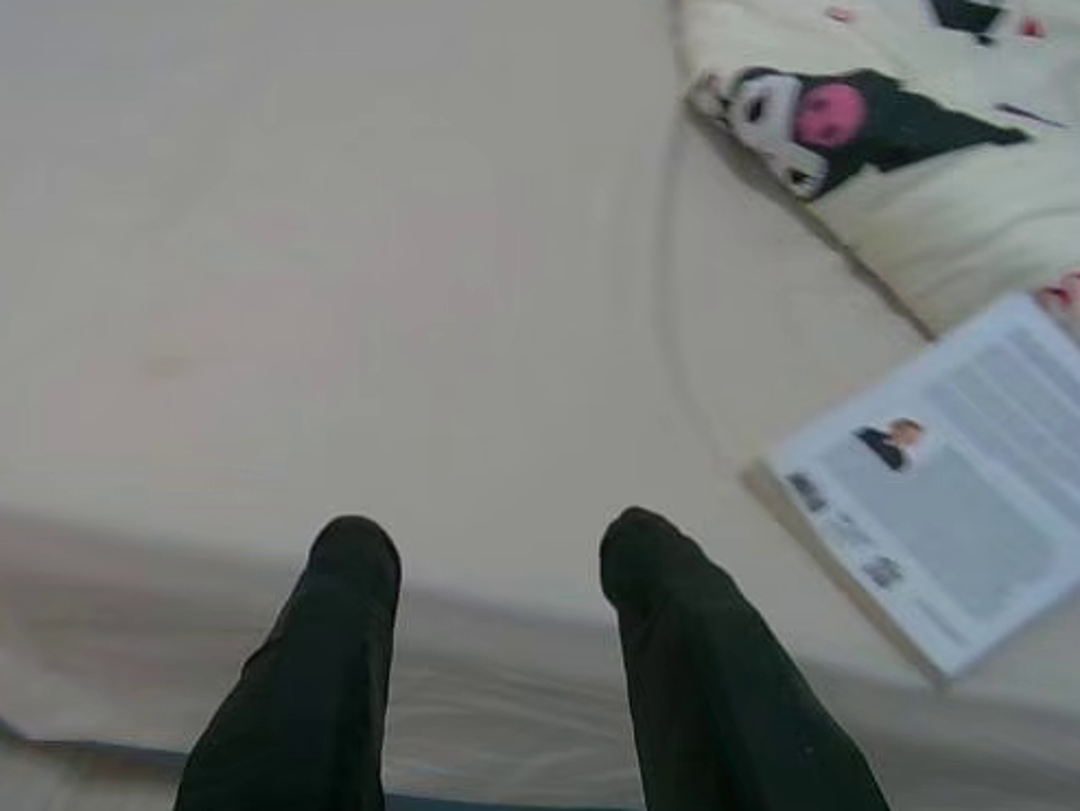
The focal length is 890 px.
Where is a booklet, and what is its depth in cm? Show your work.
Location: (973, 482)
Opposite edges: (899, 370), (1065, 595)
Size in the image = sqrt((1065 - 899)^2 + (595 - 370)^2) = 280 px
True size ≈ 13.9 cm
Depth = focal length * true size / size in the image = 890 * 13.9 / 280 = 44.2 cm
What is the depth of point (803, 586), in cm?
44.9
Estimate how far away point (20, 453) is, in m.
0.49
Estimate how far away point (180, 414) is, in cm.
50.5
